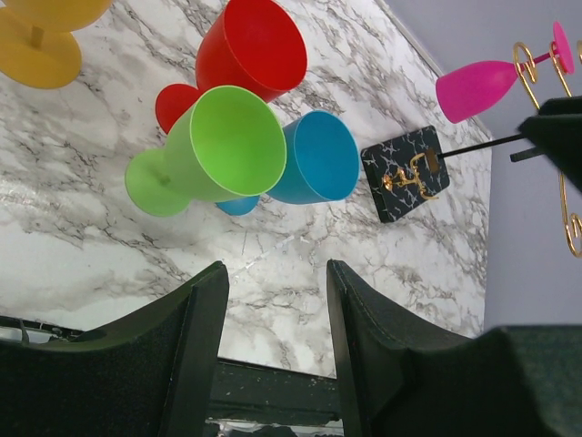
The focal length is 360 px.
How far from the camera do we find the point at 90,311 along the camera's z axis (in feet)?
1.09

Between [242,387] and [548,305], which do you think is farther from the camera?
[548,305]

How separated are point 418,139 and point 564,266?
1.531ft

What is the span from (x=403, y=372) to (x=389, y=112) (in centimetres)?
70.9

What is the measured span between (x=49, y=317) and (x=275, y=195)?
0.23 meters

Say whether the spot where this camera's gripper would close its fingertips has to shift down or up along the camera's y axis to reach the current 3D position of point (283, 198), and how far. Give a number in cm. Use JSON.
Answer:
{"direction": "up", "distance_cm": 4.3}

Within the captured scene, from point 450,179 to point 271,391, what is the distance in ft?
2.09

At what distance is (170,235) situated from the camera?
389 millimetres

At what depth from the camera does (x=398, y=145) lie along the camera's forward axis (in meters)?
0.67

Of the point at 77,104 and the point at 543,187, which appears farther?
the point at 543,187

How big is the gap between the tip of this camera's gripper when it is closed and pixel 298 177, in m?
0.17

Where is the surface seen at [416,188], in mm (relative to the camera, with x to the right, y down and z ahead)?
(239, -69, 694)

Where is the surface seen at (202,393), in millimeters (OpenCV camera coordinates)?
(-27, 50, 105)

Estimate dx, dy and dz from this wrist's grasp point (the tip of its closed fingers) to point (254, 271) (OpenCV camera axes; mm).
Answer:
(-44, 43, 305)

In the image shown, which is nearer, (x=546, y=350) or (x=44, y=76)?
(x=546, y=350)

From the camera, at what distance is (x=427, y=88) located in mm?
814

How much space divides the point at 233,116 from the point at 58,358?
27.4 centimetres

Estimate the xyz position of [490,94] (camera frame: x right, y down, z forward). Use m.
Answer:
(0.298, -0.196, 0.535)

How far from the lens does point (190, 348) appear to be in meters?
0.09

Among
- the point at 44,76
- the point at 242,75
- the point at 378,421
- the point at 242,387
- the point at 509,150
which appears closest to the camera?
the point at 378,421

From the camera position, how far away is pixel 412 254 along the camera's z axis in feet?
2.28

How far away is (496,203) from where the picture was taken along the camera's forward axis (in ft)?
3.23

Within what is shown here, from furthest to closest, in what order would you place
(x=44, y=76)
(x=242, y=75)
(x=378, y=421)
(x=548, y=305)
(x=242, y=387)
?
(x=548, y=305), (x=242, y=387), (x=44, y=76), (x=242, y=75), (x=378, y=421)

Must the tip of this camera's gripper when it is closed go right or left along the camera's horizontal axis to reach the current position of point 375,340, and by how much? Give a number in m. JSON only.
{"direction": "right", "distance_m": 0.023}

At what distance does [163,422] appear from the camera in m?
0.07

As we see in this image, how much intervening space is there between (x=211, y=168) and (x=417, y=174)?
0.48 m

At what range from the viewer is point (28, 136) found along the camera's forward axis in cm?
31.5
